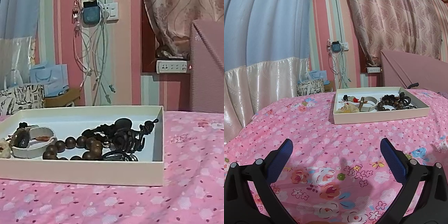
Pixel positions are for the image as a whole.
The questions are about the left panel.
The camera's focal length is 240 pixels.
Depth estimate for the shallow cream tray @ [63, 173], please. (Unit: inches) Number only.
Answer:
11.8
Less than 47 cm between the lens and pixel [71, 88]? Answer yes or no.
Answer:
No
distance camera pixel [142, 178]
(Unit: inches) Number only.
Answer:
11.0
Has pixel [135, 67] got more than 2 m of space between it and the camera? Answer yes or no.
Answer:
No
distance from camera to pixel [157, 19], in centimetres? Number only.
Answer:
103.9
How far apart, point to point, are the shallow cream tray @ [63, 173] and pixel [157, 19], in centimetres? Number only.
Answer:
92.6
